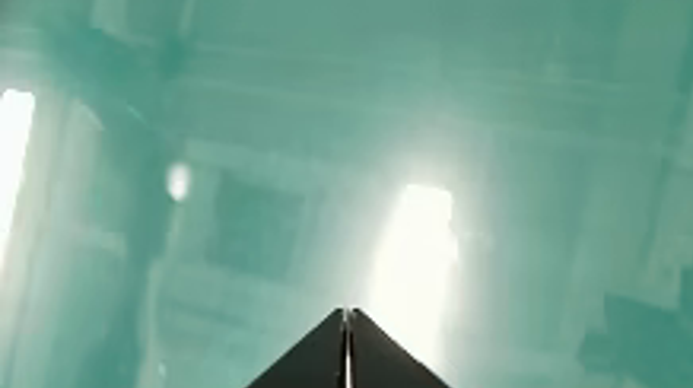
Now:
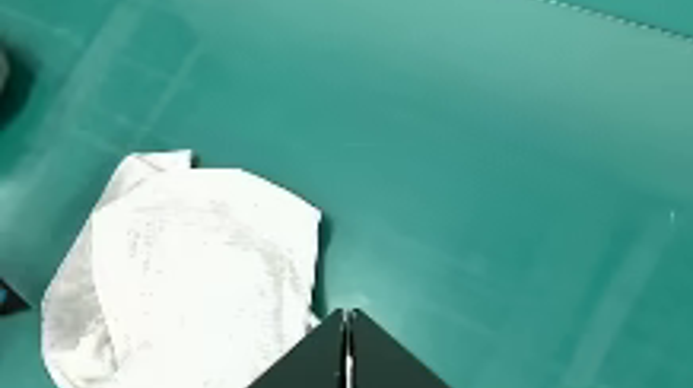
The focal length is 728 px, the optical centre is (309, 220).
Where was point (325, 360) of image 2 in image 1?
on the gripper
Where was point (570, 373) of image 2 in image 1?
[618, 144]
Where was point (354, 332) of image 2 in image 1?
on the gripper
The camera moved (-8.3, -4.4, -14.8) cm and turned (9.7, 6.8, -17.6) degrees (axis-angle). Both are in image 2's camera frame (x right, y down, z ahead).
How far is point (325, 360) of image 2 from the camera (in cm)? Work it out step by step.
Same point in image 1: it moves with the camera, so can't triangulate
Estimated depth ≈ 13.5 cm
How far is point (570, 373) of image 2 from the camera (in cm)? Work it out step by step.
Same point in image 1: (618, 144)
Lens distortion: small
Corrected for the turn = (618, 144) rotated by (-9.7, -6.8, 17.6) degrees = (513, 347)
Disparity in x = 513 - 570 = -57 px
Pixels from centre = 513 - 309 = 204 px
Depth = (focal length × move right - pixels from centre × move ahead) / disparity = (728 × (-8.3) - 204 × (-14.8)) / (-57) = (-6042.4 - (-3019.2)) / (-57) = -3023.2 / (-57) = 53.0 cm
